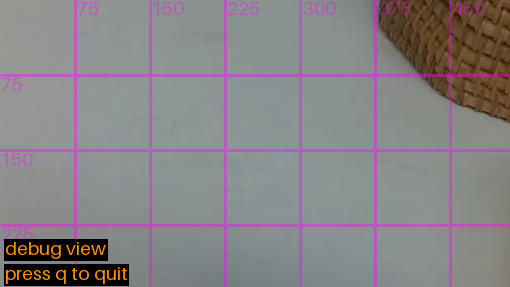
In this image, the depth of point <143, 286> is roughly 22.5 cm.
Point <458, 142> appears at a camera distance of 29.4 cm.
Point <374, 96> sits 30.5 cm from the camera.
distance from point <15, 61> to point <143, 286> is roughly 10.9 cm
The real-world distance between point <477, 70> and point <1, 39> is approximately 18.5 cm.
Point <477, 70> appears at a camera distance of 29.5 cm.
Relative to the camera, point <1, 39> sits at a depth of 29.3 cm.
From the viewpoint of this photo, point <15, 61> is 28.5 cm away.
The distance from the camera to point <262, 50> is 31.5 cm.
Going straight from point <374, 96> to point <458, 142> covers 4.0 cm.
